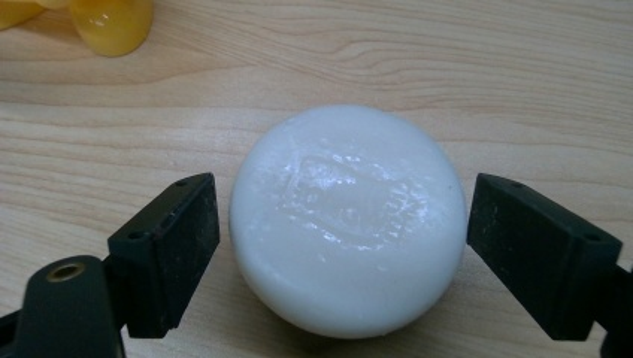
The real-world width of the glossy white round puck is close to 61 mm.
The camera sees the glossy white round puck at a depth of 82 mm.
